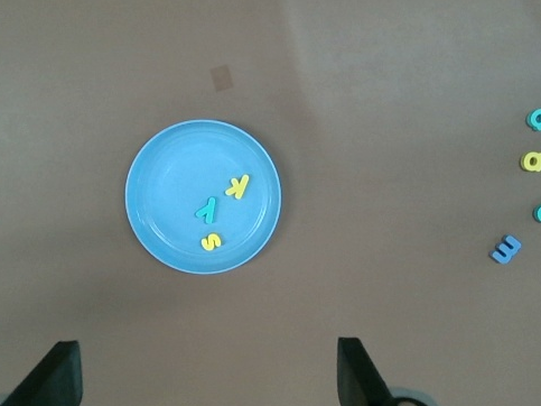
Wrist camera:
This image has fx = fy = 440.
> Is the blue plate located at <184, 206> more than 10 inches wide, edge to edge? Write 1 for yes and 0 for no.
0
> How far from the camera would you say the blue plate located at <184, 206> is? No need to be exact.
57 centimeters
